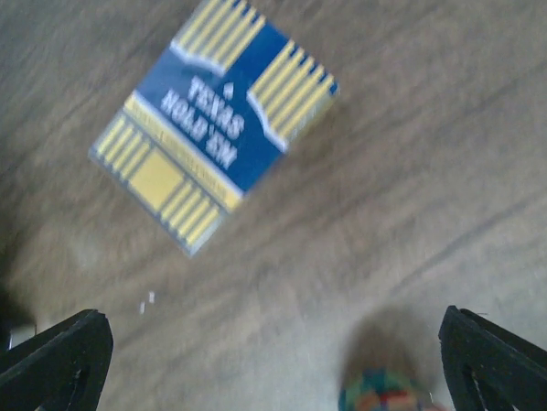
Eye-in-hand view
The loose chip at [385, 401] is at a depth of 13.2 cm.
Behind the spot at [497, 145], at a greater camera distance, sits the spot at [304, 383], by 2.2 cm.
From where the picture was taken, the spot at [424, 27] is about 14.5 cm away.
